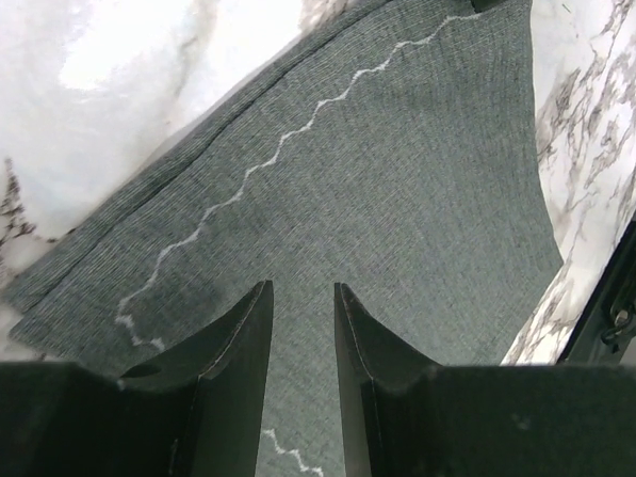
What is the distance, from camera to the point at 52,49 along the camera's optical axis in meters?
0.13

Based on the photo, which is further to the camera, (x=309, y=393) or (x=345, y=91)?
(x=309, y=393)

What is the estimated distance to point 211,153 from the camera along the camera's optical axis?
0.516 ft

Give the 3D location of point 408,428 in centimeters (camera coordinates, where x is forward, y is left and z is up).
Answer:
(4.0, -0.9, -1.8)

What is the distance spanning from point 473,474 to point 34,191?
0.15 meters

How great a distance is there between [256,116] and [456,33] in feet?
0.35

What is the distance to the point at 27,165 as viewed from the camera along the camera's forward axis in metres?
0.13

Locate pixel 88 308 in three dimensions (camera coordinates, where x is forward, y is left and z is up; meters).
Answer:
(0.144, 0.080, -0.024)

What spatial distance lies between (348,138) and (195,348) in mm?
142

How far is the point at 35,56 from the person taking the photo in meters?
0.13

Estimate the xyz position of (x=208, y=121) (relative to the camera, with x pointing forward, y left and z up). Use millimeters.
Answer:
(159, 42, 45)

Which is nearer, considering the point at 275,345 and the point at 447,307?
the point at 275,345

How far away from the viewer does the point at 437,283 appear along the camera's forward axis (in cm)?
25.2

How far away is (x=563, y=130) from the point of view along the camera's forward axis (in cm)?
31.7

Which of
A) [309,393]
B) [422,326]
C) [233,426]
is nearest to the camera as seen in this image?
[233,426]

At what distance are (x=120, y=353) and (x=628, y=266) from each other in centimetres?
49.9

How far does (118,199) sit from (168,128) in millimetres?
31

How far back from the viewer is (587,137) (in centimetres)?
34.2

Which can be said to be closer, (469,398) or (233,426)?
(469,398)

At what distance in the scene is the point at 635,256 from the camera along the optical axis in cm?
45.0

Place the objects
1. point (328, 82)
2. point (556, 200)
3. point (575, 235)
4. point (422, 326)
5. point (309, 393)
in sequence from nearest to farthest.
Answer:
point (328, 82) → point (309, 393) → point (422, 326) → point (556, 200) → point (575, 235)

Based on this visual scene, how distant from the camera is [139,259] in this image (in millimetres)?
149

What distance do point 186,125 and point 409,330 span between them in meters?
0.17
